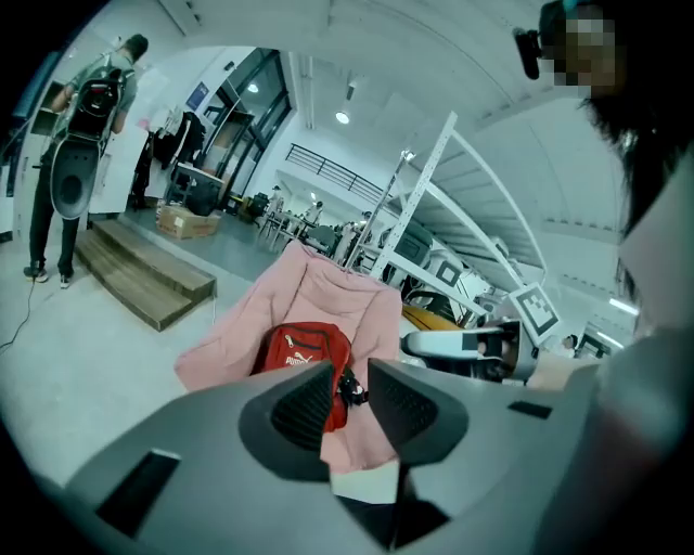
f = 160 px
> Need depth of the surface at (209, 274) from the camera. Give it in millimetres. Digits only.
1209
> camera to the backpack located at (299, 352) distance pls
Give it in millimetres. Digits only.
507
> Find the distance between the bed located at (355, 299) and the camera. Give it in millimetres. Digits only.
no bed visible
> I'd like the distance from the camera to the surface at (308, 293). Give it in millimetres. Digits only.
733
